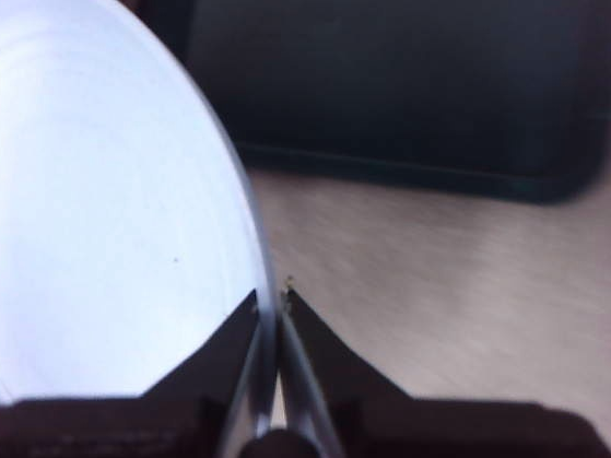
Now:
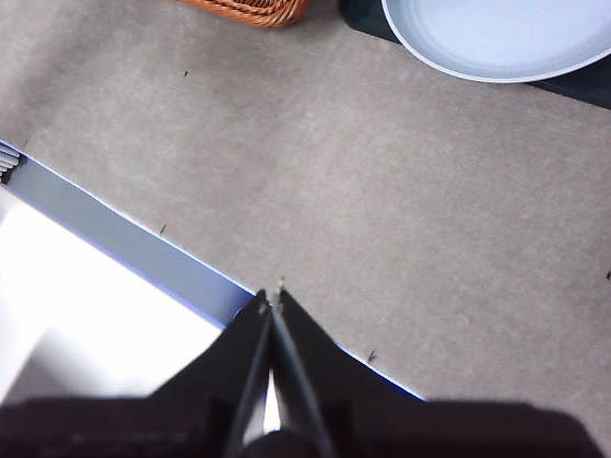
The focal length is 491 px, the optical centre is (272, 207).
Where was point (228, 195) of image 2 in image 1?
hidden
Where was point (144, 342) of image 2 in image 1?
out of view
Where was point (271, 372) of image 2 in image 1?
on the gripper
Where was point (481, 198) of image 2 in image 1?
hidden
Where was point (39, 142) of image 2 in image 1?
out of view
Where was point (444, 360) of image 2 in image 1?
out of view
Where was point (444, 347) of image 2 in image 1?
out of view
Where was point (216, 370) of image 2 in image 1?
on the gripper
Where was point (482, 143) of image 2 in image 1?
[346, 285]
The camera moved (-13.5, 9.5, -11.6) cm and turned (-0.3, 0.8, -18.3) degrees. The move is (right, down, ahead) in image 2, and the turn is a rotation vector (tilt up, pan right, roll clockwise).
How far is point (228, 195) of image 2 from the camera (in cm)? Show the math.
Match in image 1: hidden, so can't triangulate
Depth by eye ~ 44.0 cm
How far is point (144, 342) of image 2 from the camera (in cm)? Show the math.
Match in image 1: out of view, so can't triangulate
Depth by eye ~ 44.6 cm
